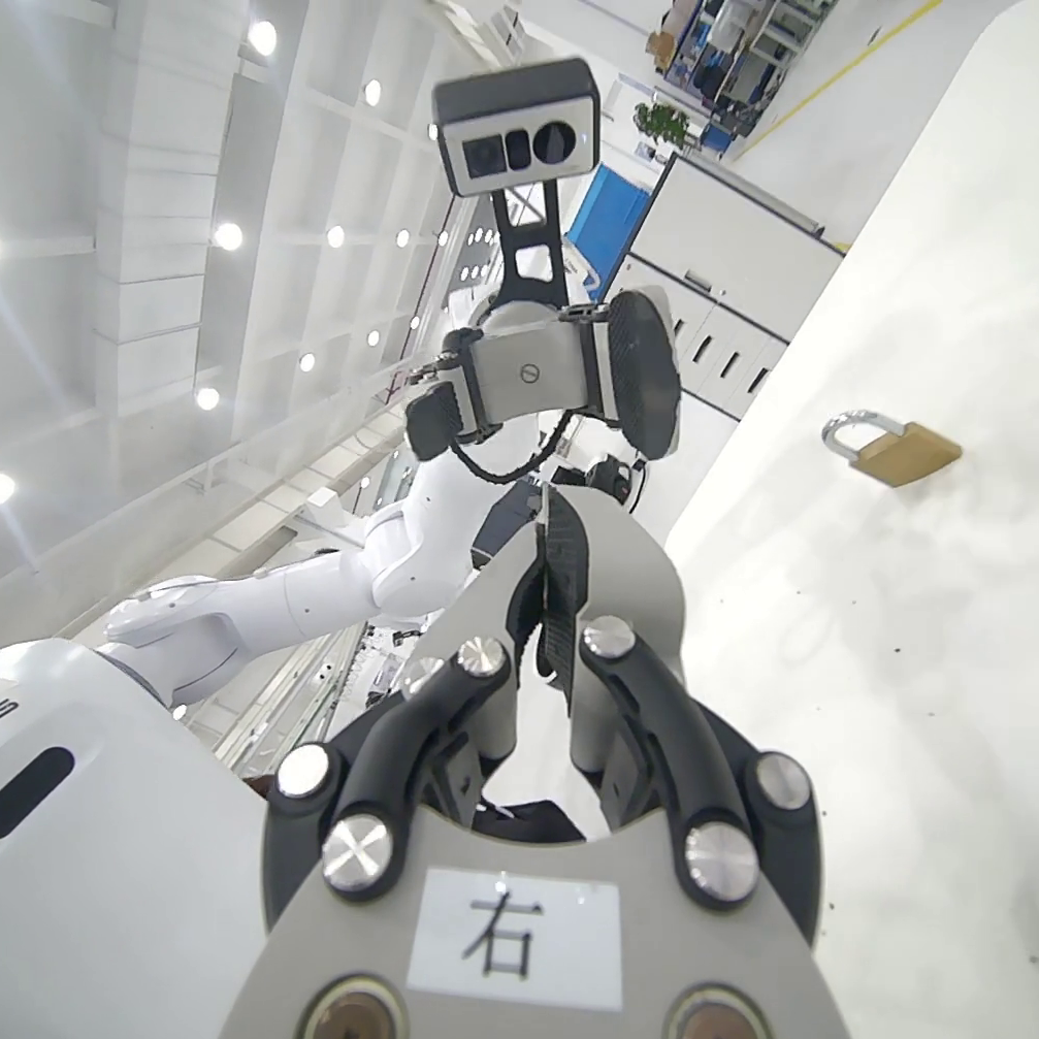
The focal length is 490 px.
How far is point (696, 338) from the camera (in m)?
2.19
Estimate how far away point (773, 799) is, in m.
0.07
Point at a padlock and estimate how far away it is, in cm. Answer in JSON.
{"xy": [896, 453], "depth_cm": 27.1}
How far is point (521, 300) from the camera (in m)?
0.28
